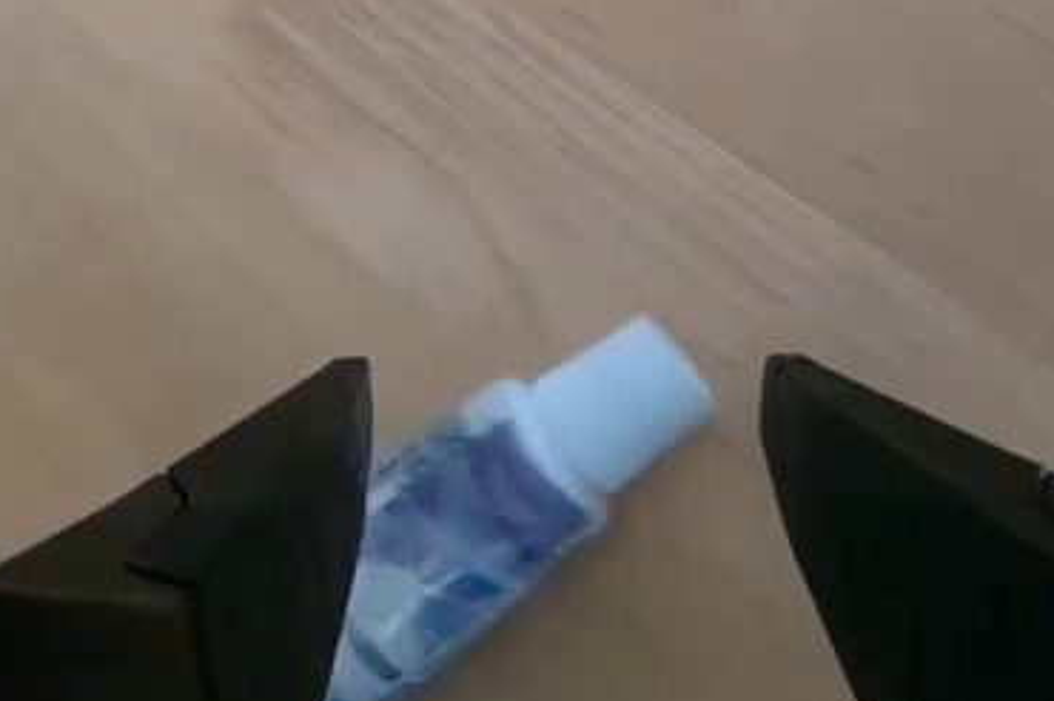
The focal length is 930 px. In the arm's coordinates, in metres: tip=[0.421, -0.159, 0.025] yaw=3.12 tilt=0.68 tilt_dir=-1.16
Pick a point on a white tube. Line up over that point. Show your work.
White tube: pixel (514, 502)
Spot straight below the gripper: (573, 397)
Error right in the image ≈ -0.008 m
Error up in the image ≈ -0.013 m
Image right, in the arm's axes = (cos(yaw), sin(yaw)) = (cos(3.12), sin(3.12)) = (-1.000, 0.022)
Image up, in the arm's axes = (-sin(yaw), cos(yaw)) = (-0.022, -1.000)
Move = error right × image right + error up × image up = -0.008 × (-1.000, 0.022) + (-0.013) × (-0.022, -1.000) = (0.008, 0.013) m
Goal = tip + move = (0.421, -0.159) + (0.008, 0.013) = (0.429, -0.146) m
Distance to move = √(0.008² + 0.013²) = 0.015 m
Lined up to begin with (within 0.02 m)? 0.015 < 0.02, so yes
